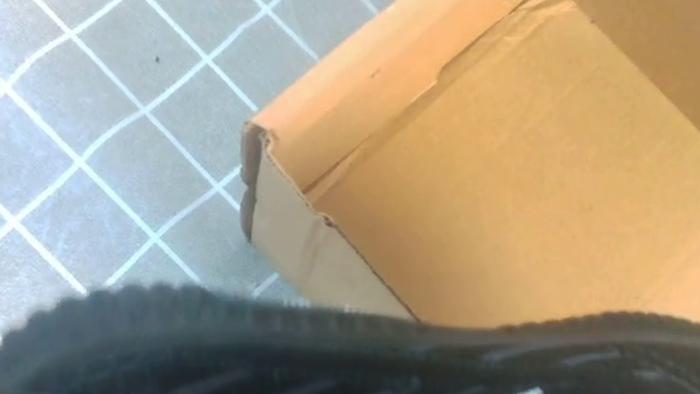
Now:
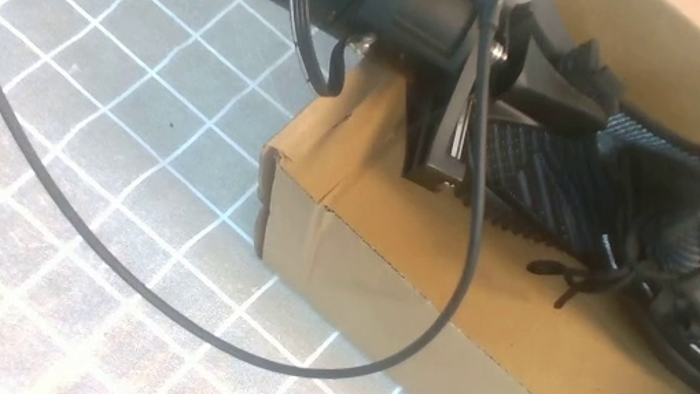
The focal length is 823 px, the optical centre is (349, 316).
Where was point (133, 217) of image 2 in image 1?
[101, 182]
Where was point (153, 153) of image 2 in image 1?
[130, 96]
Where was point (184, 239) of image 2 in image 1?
[165, 216]
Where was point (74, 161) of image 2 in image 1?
[28, 102]
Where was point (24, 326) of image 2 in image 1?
out of view
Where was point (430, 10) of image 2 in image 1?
out of view
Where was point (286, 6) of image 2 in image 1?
out of view
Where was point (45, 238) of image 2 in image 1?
out of view
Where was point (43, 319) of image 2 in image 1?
out of view
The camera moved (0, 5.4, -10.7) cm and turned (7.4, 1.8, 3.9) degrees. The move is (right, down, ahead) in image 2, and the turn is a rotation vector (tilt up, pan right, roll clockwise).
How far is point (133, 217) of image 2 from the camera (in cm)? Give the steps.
In image 1: (101, 182)
Lens distortion: small
Without the rotation = (101, 182) rotated by (-7.4, -1.8, -3.9) degrees = (71, 307)
Parallax in y = 307 - 217 = 90 px
Pixels from centre = 307 - 316 = -9 px
Depth = (focal length × move down - pixels from centre × move ahead) / parallax = (823 × 5.4 - (-9) × (-10.7)) / 90 = (4444.2 - 96.3) / 90 = 4347.9 / 90 = 48.3 cm
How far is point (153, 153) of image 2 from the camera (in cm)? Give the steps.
In image 1: (130, 96)
Lens distortion: small
Without the rotation = (130, 96) rotated by (-7.4, -1.8, -3.9) degrees = (97, 221)
Parallax in y = 221 - 153 = 68 px
Pixels from centre = 221 - 316 = -95 px
Depth = (focal length × move down - pixels from centre × move ahead) / parallax = (823 × 5.4 - (-95) × (-10.7)) / 68 = (4444.2 - 1016.5) / 68 = 3427.7 / 68 = 50.4 cm
